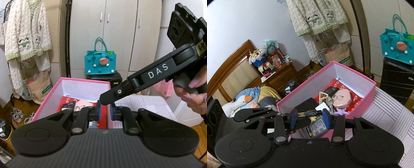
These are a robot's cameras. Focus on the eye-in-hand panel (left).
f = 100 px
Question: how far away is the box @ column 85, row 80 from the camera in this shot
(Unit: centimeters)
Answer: about 38.4 cm

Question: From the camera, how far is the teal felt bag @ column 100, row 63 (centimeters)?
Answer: about 87.3 cm

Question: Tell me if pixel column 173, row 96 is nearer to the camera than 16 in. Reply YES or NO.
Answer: NO

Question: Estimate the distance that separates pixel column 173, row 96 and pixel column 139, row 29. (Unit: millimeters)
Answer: about 802 mm

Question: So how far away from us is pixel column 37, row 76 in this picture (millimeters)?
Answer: about 926 mm

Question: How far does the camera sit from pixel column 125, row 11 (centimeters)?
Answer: about 82.8 cm

